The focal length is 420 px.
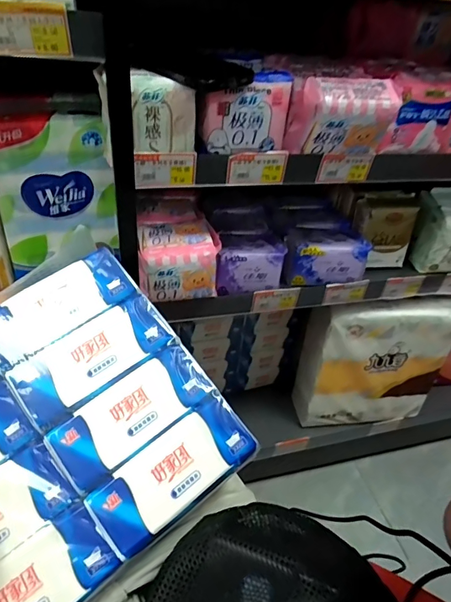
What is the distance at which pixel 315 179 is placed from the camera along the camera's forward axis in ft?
1.75

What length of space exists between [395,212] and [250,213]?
0.23m

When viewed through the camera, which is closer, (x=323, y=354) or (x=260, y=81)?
(x=260, y=81)

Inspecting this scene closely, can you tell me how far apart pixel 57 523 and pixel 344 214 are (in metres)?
0.63

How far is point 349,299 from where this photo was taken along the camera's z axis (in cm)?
67.9

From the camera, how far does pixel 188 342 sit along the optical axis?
0.77 m

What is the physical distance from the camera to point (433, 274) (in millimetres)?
723

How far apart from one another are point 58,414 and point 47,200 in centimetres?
28.6

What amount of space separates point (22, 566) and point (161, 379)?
160mm

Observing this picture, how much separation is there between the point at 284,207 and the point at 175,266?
28.2 cm

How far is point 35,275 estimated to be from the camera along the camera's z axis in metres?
0.39

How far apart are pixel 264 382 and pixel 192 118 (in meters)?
0.63

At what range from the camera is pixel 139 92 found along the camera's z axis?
417 millimetres

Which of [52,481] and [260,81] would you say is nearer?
[52,481]

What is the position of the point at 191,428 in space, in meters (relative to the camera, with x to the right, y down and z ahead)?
(-0.028, 0.103, 0.342)

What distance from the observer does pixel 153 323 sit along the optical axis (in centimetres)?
37.2

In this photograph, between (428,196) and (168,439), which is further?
(428,196)

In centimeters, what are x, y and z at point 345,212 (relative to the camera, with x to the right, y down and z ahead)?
(20.9, -15.5, 73.6)

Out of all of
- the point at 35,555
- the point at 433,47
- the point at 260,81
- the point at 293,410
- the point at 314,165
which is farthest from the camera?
the point at 293,410

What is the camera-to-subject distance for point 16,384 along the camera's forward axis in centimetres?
33.9

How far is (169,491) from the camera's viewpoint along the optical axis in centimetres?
32.3

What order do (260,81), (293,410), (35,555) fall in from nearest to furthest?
(35,555) < (260,81) < (293,410)

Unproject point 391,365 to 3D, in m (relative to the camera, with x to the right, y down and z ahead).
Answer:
(0.317, 0.123, 0.806)
